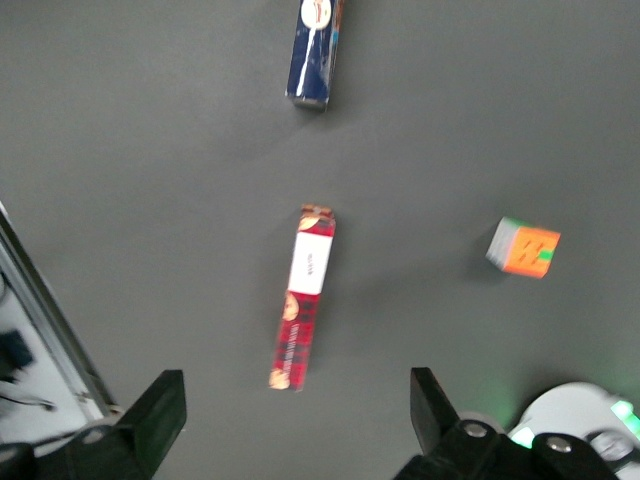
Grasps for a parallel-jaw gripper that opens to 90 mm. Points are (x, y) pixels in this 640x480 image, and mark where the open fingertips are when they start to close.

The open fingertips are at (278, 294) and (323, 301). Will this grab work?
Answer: Yes

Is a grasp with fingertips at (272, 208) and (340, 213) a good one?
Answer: No

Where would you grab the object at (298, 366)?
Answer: [[277, 295], [323, 303]]

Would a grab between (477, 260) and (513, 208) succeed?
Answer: No

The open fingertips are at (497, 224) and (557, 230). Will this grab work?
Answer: Yes

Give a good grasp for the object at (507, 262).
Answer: [[502, 273], [528, 217]]

